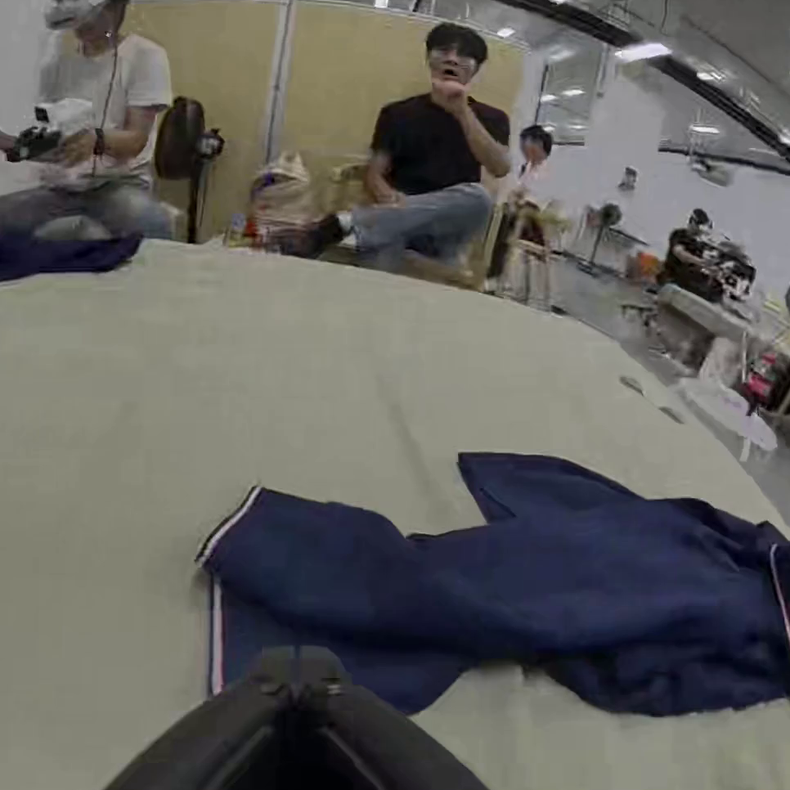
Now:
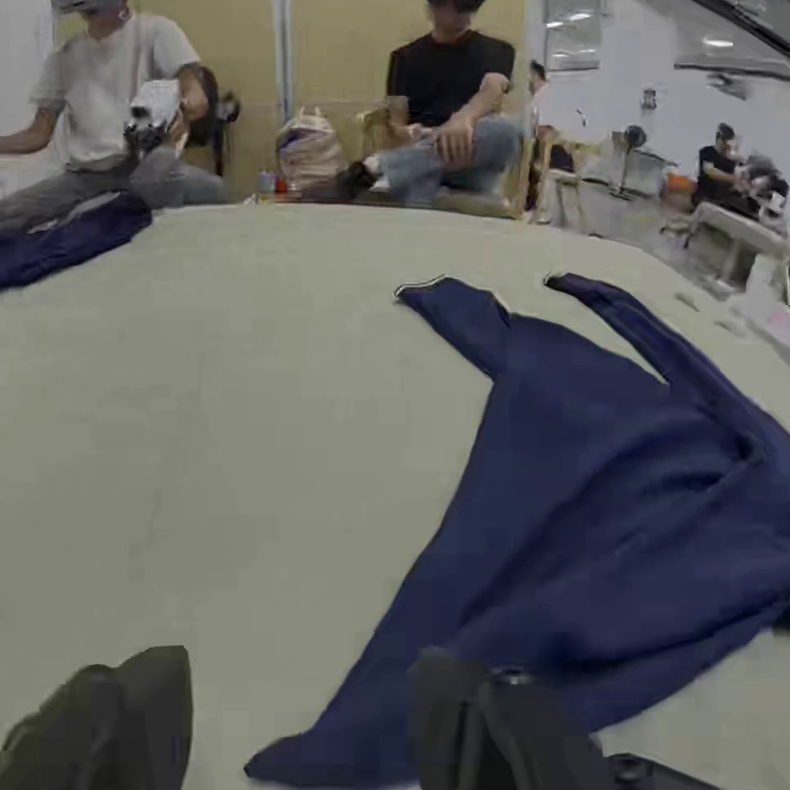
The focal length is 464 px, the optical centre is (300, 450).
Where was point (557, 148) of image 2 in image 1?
[530, 220]
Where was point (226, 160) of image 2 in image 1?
[201, 196]
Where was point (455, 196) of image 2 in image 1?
[418, 260]
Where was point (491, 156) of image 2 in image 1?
[459, 224]
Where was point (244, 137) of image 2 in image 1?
[223, 175]
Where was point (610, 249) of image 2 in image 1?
[563, 328]
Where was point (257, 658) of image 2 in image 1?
[114, 729]
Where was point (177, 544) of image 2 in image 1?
[57, 602]
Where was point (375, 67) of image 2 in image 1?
[364, 120]
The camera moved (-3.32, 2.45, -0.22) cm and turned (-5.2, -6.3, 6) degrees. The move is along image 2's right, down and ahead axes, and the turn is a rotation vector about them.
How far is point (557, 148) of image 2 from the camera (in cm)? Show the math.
In image 1: (530, 220)
Lens distortion: too large to triangulate
Estimated depth ≈ 232.5 cm
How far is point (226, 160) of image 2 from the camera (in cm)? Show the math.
In image 1: (201, 196)
Lens distortion: too large to triangulate
Estimated depth ≈ 168.4 cm
